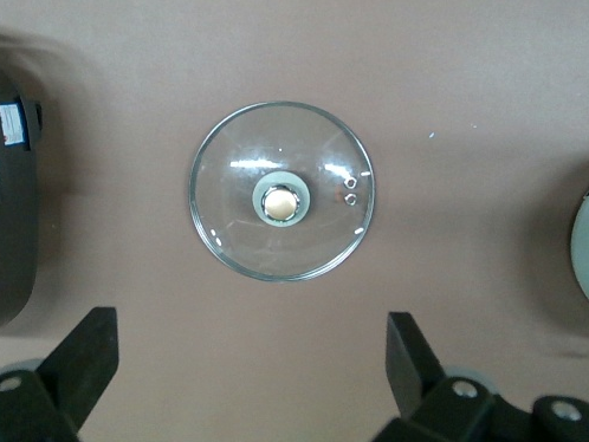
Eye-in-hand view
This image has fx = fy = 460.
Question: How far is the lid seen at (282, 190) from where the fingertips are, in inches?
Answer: 15.1

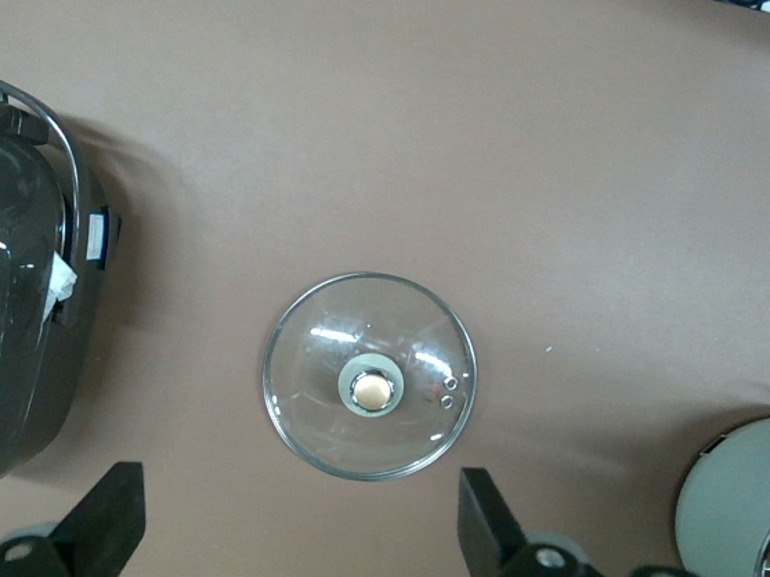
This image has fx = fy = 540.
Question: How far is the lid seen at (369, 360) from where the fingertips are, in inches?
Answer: 16.5

